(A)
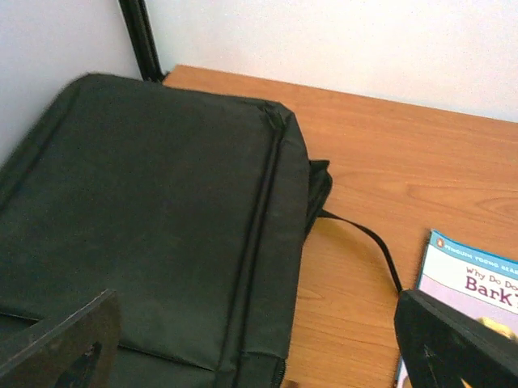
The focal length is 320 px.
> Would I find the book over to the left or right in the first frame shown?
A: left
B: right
B: right
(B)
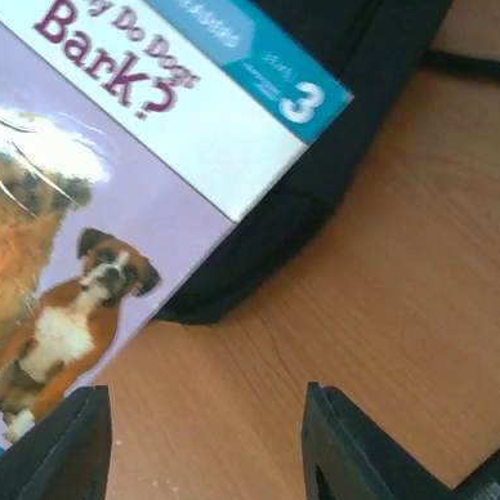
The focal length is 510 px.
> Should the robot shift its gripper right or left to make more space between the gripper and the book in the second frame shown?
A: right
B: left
A: right
